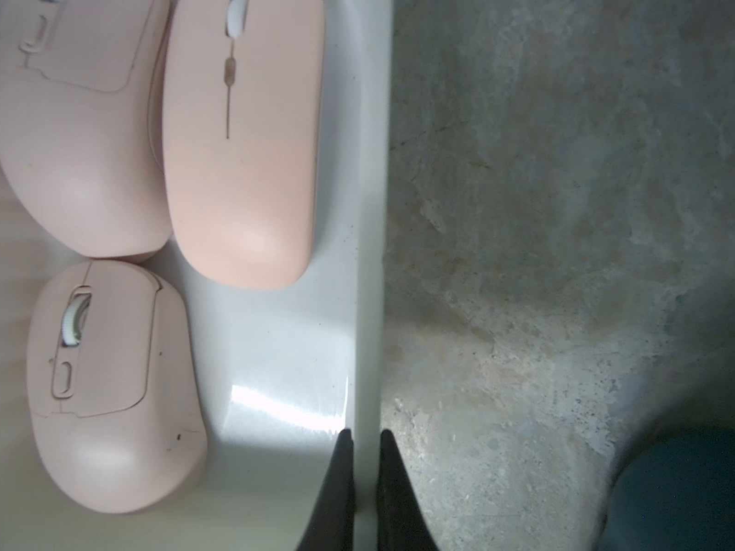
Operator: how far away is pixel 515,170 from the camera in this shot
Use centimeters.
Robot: About 12.9 cm.
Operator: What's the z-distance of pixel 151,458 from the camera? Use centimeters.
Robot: About 11.2 cm.
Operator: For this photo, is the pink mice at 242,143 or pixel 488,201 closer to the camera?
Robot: The pink mice at 242,143.
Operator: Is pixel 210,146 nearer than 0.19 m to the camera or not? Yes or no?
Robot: Yes.
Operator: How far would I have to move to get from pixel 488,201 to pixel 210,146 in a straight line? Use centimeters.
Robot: About 10.5 cm.
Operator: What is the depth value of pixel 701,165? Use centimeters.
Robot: About 12.5 cm.
